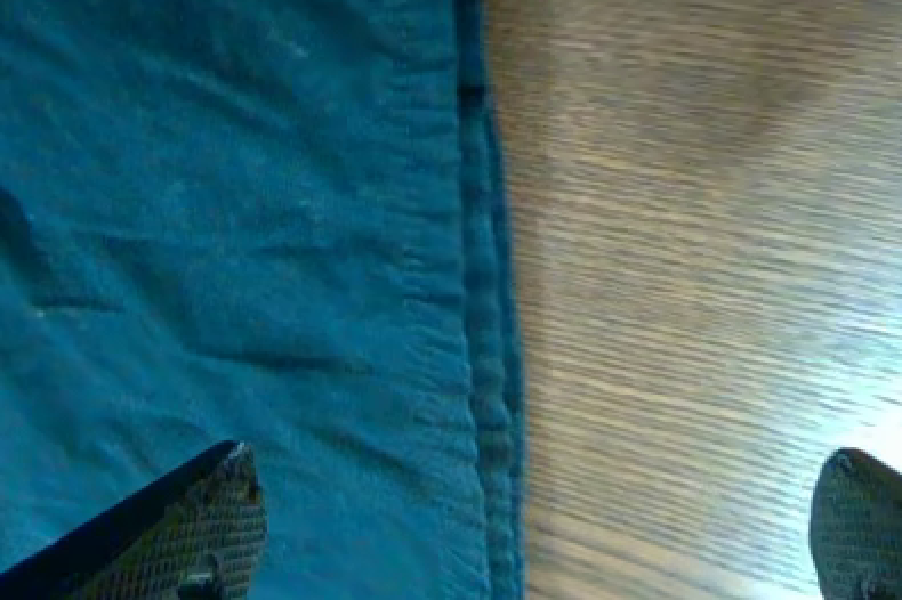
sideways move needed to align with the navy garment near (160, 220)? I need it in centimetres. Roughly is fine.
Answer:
left by 9
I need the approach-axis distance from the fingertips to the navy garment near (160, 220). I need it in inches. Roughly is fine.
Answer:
4
